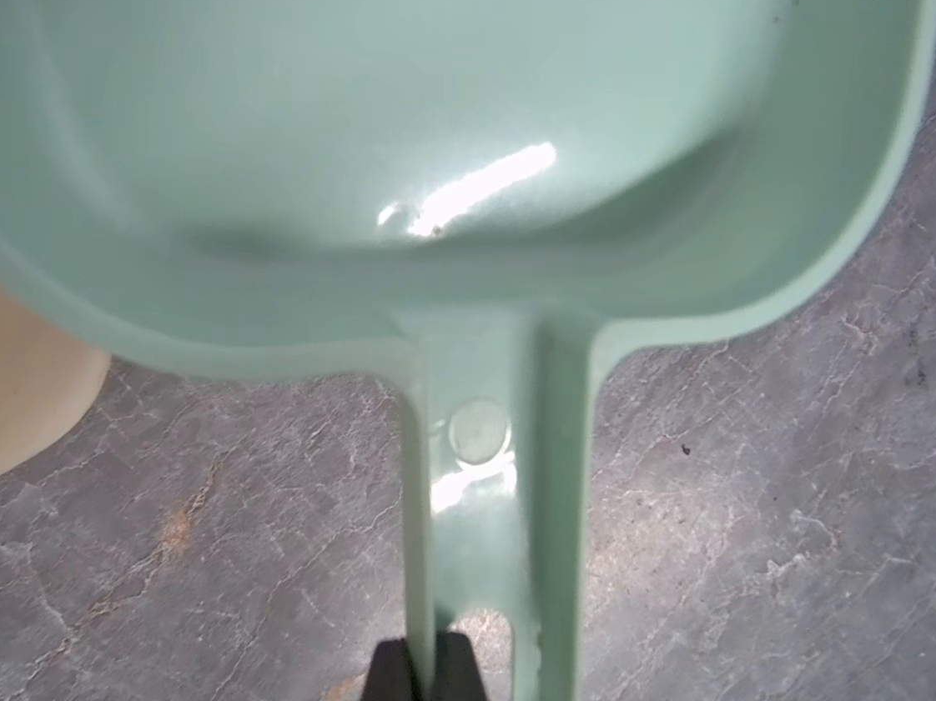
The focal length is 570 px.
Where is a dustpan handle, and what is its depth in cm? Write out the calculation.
Location: (501, 387)
Edge pixels: (406, 570), (581, 579)
Size in the image = √((581 - 406)² + (579 - 570)²) = 175 px
True size ≈ 2.7 cm
Distance = focal length × true size / size in the image = 570 × 2.7 / 175 = 8.8 cm
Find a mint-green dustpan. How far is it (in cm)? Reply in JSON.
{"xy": [457, 129], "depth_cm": 9.4}
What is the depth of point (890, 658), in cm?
27.5
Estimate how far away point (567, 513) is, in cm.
8.6
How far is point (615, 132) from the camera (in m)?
0.099
